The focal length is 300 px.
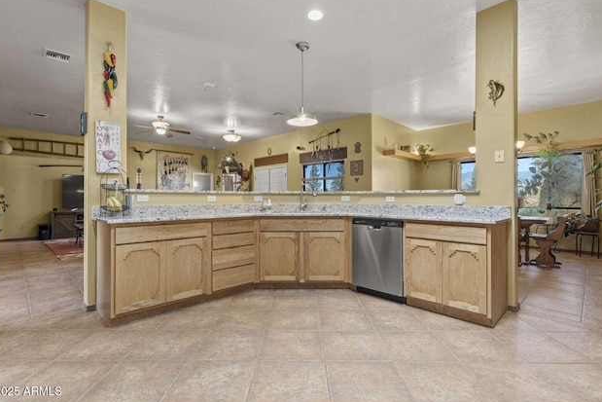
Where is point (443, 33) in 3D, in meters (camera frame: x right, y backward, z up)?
(1.55, -3.20, 1.81)

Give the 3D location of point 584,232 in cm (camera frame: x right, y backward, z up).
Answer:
(491, -508, -54)

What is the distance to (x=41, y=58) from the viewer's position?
3.71 metres

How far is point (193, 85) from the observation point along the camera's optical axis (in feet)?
15.5

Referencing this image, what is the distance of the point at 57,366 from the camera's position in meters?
1.80

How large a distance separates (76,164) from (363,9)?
8.42m

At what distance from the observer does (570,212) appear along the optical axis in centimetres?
562

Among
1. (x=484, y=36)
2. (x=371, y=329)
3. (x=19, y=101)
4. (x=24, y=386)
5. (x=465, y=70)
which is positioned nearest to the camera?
(x=24, y=386)

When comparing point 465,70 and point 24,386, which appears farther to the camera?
point 465,70

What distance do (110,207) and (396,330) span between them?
2.60 m

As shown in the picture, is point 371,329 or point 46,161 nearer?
point 371,329

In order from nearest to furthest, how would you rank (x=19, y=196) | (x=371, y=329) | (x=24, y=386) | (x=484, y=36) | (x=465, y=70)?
(x=24, y=386)
(x=371, y=329)
(x=484, y=36)
(x=465, y=70)
(x=19, y=196)

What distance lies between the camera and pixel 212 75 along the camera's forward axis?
4362 millimetres

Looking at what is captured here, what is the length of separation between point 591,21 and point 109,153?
4868 mm

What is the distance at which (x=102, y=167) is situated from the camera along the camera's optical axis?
2696mm

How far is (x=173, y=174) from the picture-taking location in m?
9.63

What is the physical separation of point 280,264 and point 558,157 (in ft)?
18.9

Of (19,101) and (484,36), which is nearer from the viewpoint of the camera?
(484,36)

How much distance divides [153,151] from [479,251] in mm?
9333

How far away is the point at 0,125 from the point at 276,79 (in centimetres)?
696

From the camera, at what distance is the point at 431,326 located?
2363mm

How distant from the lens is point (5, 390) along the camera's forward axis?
1573mm

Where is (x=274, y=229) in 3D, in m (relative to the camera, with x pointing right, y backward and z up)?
(-0.30, -3.35, -0.32)
